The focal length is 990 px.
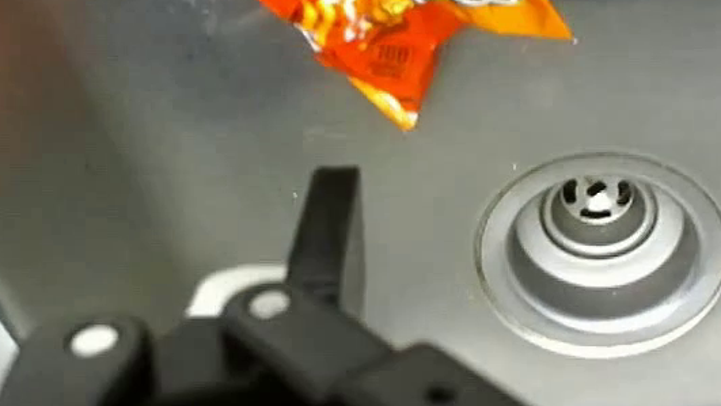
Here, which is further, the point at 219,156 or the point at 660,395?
the point at 660,395

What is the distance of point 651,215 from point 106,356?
395 mm

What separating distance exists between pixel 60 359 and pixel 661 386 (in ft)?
1.420

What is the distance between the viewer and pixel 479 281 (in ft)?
1.549

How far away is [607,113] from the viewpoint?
40.6cm

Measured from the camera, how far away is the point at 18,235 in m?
0.347

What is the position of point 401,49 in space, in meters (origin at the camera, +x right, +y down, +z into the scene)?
(0.015, -0.058, 0.369)

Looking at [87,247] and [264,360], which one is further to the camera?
[87,247]

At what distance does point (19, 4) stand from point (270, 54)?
0.317 feet

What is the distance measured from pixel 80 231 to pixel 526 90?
18.2cm

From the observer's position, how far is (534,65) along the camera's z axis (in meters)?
0.396

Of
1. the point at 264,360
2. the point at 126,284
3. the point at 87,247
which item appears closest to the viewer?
the point at 264,360

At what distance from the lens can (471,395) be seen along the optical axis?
0.092m

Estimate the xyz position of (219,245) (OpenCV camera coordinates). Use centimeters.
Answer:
(-6.4, 1.8, 46.5)

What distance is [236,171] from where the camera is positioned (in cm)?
44.2

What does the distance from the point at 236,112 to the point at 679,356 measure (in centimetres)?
24.4

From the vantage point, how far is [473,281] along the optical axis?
472 mm

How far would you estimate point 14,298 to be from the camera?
340 millimetres

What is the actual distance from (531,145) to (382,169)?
0.066 metres

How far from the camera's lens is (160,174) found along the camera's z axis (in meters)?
0.438

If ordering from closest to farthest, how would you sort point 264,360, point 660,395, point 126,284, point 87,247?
point 264,360 → point 87,247 → point 126,284 → point 660,395

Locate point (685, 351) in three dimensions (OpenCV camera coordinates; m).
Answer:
(0.158, 0.072, 0.481)
